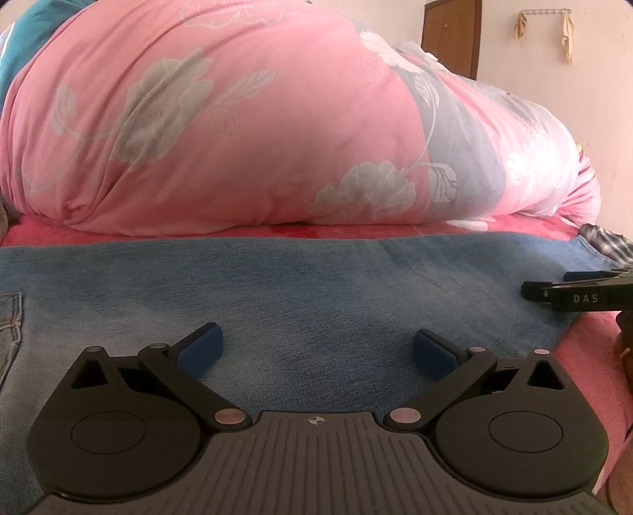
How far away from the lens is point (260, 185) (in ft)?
0.814

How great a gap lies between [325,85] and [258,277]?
18.1cm

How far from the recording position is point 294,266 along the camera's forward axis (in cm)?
20.1

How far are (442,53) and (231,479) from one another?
9.788 feet

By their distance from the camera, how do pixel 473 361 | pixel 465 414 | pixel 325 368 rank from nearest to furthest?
1. pixel 465 414
2. pixel 473 361
3. pixel 325 368

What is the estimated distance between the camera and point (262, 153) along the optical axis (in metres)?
0.231

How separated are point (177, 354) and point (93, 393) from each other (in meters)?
0.039

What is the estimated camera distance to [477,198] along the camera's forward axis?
0.339m

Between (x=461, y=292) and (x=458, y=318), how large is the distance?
38 millimetres

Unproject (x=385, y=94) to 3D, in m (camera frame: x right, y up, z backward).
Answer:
(0.068, 0.167, -0.261)

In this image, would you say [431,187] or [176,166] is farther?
[431,187]

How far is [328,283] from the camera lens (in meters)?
0.193

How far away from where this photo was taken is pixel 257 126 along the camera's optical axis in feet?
0.724

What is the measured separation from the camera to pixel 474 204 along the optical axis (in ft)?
1.138

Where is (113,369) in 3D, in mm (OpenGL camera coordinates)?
(-62, -33, -69)

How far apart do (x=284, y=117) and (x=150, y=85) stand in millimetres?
120

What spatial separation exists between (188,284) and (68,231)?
0.700 ft

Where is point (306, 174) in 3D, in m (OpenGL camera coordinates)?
(-0.011, 0.074, -0.253)

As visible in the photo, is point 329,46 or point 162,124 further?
point 329,46

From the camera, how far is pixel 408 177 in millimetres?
284

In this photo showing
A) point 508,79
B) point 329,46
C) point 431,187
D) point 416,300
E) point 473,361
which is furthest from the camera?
point 508,79

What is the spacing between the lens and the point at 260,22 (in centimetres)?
21.5

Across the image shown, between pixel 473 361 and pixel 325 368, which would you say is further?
pixel 325 368
